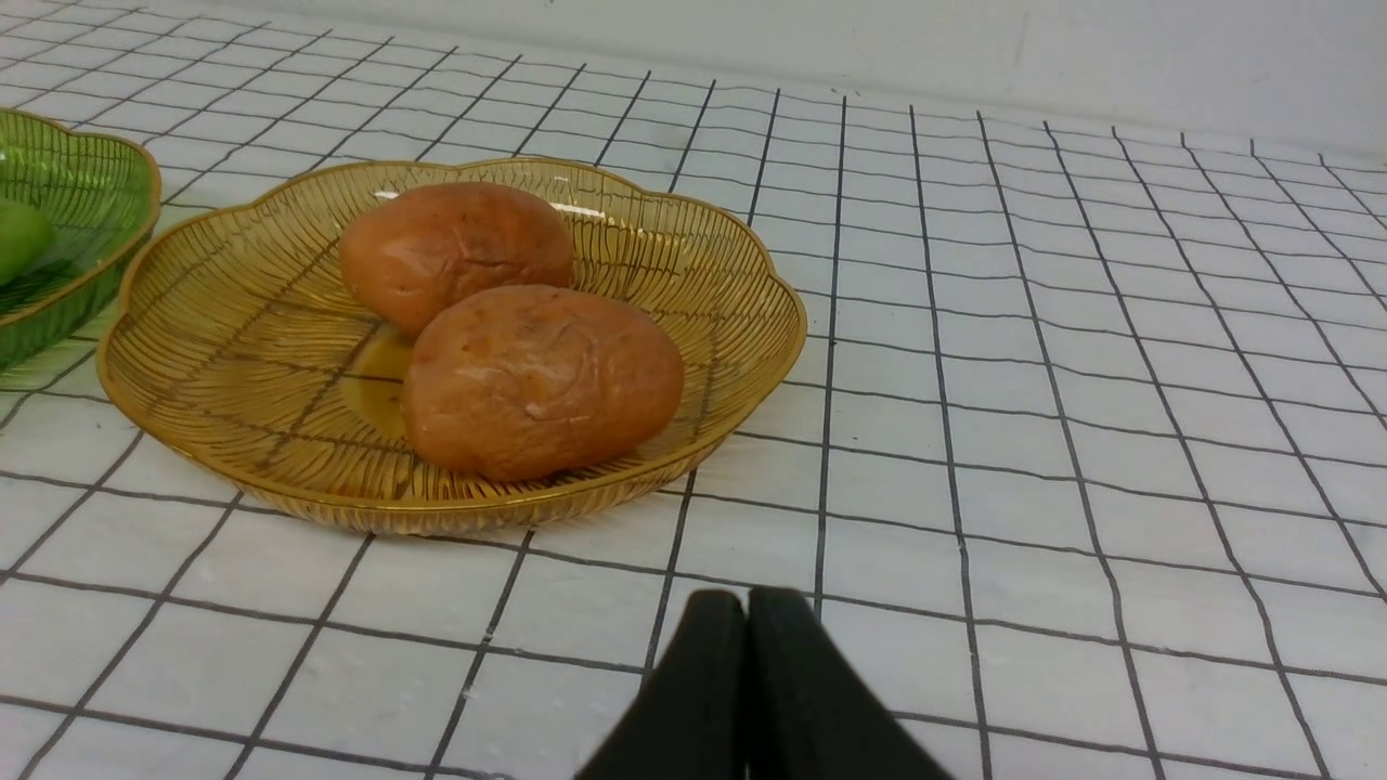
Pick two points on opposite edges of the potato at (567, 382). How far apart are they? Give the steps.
Real span ≈ 9.3 cm
Edges: (404, 382), (683, 382)
Apparent span = 683 - 404 = 279 px
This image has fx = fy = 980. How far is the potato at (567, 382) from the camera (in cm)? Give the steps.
Distance from the camera = focal length × real span / apparent span = 980 × 9.3 / 279 = 32.7 cm
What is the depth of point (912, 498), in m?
0.363
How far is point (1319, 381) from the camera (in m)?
0.453
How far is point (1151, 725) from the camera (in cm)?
29.0
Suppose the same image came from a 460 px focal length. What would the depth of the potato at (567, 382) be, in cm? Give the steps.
Distance from the camera = focal length × real span / apparent span = 460 × 9.3 / 279 = 15.3 cm
